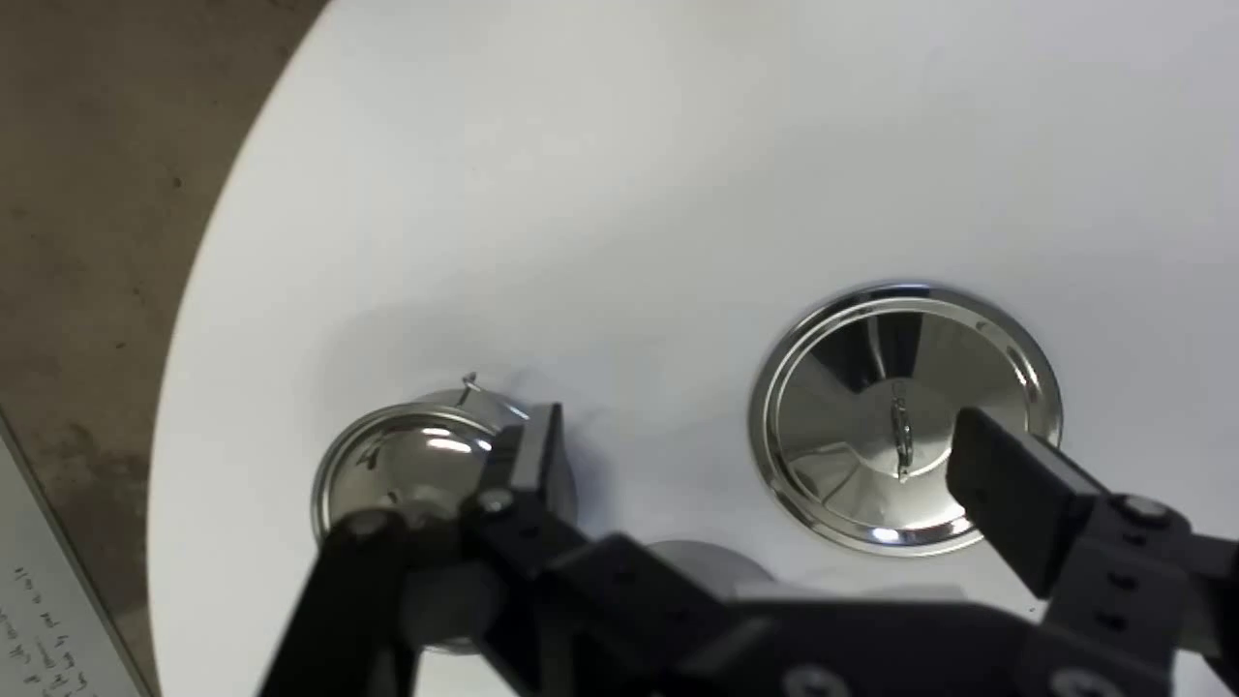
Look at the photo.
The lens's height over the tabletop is 9.9 inches.
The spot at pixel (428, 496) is 1.7 inches above the tabletop.
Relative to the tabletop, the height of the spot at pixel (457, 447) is 1.6 inches.
